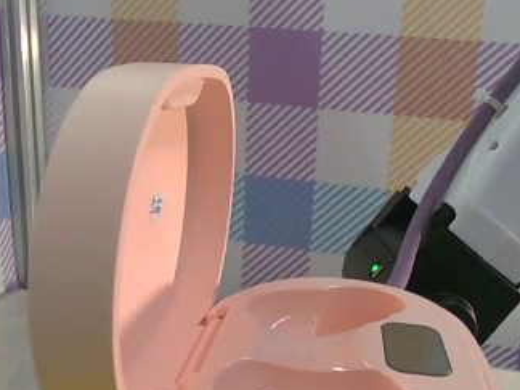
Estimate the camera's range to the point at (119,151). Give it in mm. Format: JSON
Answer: {"value_mm": 65}
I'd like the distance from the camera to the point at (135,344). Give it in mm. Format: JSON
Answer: {"value_mm": 85}
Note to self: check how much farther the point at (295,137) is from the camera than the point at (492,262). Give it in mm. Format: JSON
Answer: {"value_mm": 484}
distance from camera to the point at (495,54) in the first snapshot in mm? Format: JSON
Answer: {"value_mm": 664}
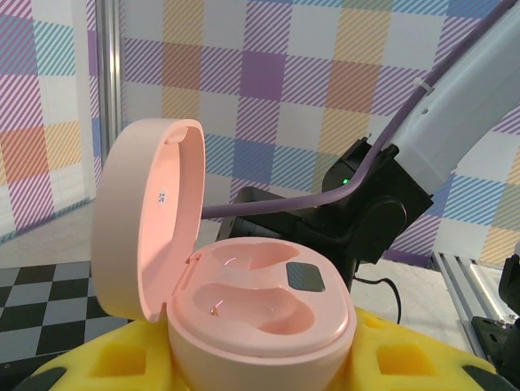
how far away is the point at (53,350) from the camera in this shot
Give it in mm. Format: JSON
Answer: {"value_mm": 318}
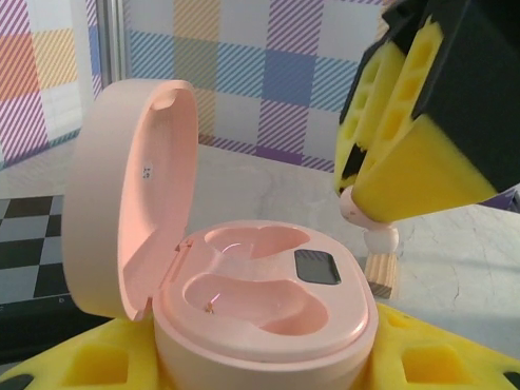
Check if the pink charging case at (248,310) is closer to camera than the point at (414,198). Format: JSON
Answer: {"value": true}
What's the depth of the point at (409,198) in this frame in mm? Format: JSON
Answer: {"value_mm": 130}
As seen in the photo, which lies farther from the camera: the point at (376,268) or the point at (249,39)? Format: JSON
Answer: {"value": "point at (249,39)"}
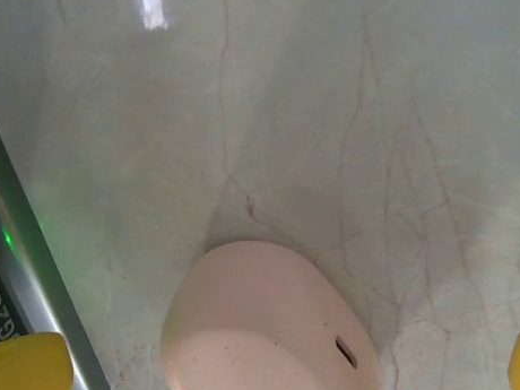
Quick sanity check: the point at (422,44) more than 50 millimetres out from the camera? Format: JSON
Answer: {"value": true}
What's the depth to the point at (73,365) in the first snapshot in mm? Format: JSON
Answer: {"value_mm": 65}
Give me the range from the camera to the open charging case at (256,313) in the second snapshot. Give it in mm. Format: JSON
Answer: {"value_mm": 73}
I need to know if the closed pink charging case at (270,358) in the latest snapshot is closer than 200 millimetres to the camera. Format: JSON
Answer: {"value": true}
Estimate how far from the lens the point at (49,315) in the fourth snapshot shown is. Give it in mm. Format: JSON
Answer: {"value_mm": 126}
